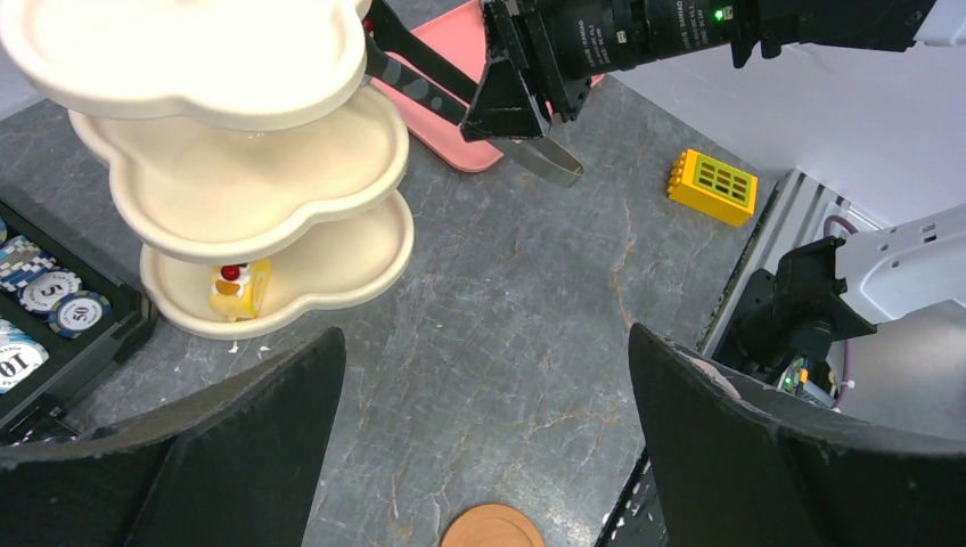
Would packing the yellow toy pastry away shrink the tally of items left of the gripper in the camera's view?
yes
Is the bottom tier lost if only the left half of the frame is kept?
no
From the camera's view, if a tape measure were pulled out from the gripper to reach the bottom tier, which way would it extend, right or left?
left
